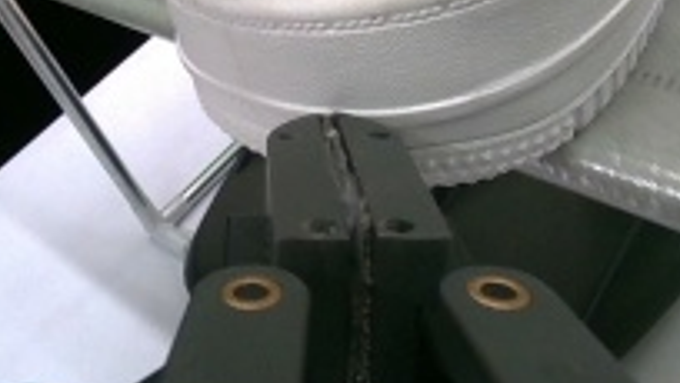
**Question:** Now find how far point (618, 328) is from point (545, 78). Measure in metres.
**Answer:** About 0.195 m

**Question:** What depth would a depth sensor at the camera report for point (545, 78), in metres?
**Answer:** About 0.103 m

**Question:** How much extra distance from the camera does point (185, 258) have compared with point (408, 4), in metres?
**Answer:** About 0.261 m

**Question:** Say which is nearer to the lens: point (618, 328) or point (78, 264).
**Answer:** Point (618, 328)

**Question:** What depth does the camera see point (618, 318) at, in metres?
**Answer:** About 0.273 m

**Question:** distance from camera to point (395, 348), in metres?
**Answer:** About 0.085 m

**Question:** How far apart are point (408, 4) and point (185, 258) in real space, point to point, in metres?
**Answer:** About 0.280 m

